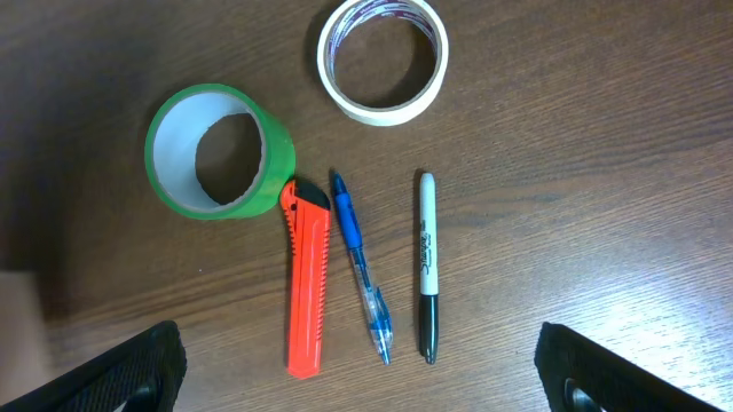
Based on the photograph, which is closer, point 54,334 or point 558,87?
point 558,87

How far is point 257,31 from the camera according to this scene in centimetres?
29.4

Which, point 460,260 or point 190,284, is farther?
point 190,284

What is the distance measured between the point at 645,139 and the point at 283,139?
25.6cm

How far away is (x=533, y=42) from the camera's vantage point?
269 mm

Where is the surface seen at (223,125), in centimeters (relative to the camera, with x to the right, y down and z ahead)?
(-11.1, -6.3, 29.5)

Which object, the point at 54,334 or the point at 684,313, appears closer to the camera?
the point at 684,313

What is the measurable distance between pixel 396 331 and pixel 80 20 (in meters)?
0.368

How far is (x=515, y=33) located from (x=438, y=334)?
0.228 metres

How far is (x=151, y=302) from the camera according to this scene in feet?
0.987

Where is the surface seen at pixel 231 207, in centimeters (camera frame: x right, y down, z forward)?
(-8.5, 0.2, 24.1)

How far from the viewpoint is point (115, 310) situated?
0.305 metres

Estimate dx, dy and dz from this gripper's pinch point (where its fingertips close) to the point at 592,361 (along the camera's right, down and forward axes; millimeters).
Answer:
(46, -4, -21)

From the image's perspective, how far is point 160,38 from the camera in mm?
304

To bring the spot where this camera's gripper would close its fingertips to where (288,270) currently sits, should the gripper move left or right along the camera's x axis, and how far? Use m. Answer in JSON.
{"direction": "left", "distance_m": 0.058}

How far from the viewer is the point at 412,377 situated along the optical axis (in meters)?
0.275

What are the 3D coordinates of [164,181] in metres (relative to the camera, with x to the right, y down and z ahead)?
(-0.134, -0.016, 0.250)

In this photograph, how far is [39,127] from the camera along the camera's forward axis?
0.316m

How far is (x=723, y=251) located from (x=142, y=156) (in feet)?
1.433

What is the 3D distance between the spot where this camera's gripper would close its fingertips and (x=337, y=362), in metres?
0.206

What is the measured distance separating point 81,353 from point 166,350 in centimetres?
30.5

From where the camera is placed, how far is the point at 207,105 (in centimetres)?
26.6

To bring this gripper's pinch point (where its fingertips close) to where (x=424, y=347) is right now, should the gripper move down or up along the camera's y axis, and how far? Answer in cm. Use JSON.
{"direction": "down", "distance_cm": 6.8}

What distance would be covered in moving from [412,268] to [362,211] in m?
0.057

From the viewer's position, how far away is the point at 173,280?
29.9cm
